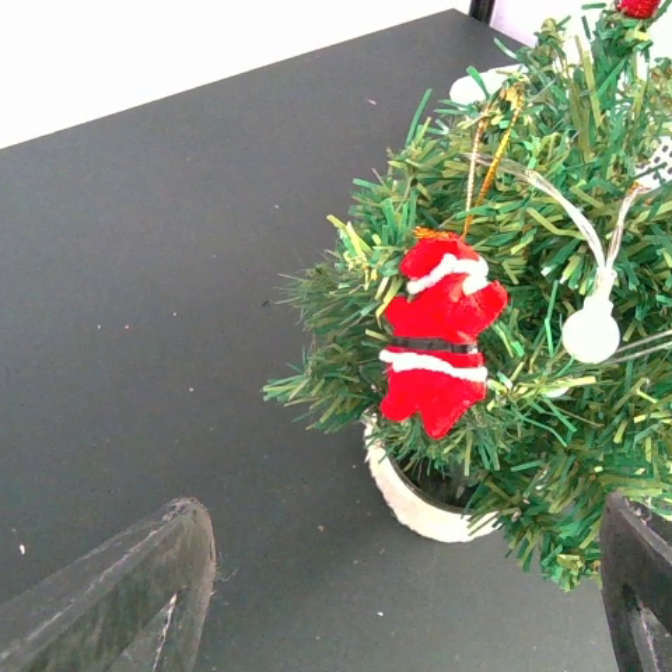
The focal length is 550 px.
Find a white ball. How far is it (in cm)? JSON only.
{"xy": [590, 329], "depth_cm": 14.9}
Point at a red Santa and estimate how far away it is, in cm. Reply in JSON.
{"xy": [437, 371], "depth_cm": 15.4}
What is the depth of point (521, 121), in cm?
14.5
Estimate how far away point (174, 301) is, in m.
0.445
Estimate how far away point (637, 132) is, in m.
0.190
